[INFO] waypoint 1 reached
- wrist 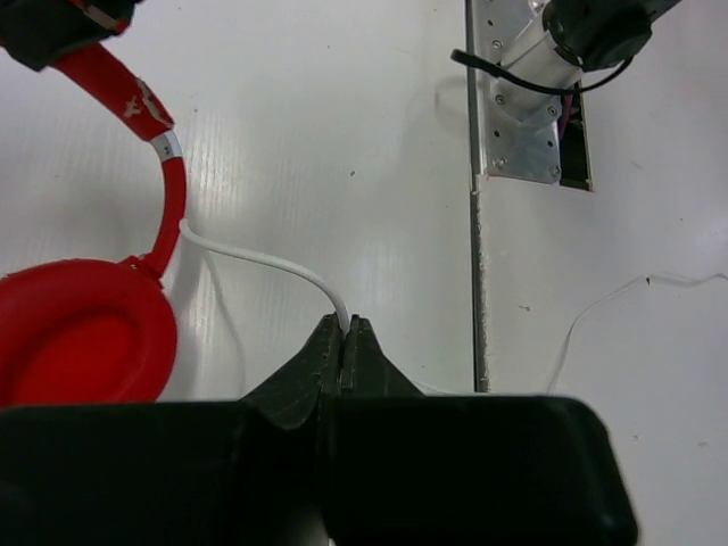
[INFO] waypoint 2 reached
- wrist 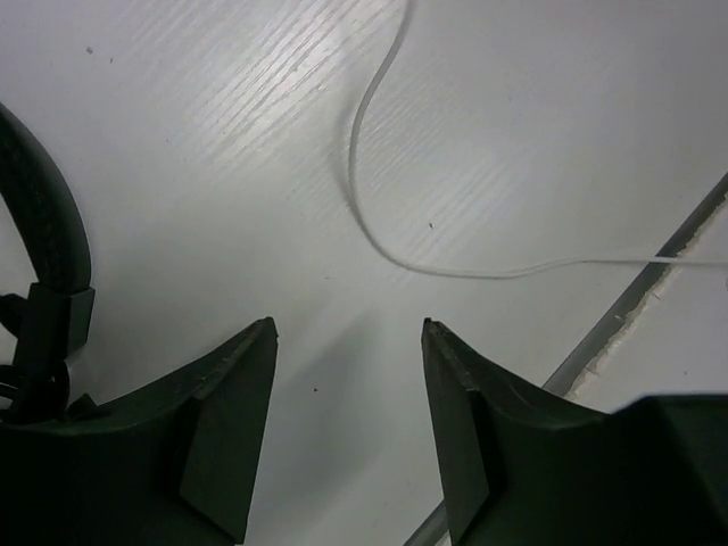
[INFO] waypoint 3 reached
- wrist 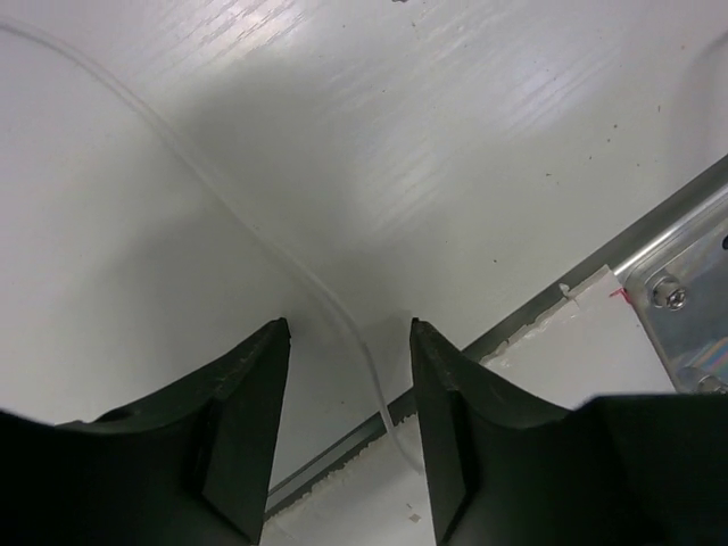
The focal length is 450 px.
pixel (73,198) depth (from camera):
12.3 cm
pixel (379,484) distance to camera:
18.0 cm
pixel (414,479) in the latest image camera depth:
18.3 cm
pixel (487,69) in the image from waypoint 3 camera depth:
13.4 cm
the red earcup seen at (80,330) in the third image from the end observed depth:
19.4 cm
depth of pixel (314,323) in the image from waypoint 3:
15.3 cm
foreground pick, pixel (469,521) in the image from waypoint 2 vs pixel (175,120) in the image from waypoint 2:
Pixel (469,521) in the image from waypoint 2
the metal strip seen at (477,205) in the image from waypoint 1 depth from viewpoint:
40.2 cm
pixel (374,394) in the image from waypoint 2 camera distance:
20.5 cm
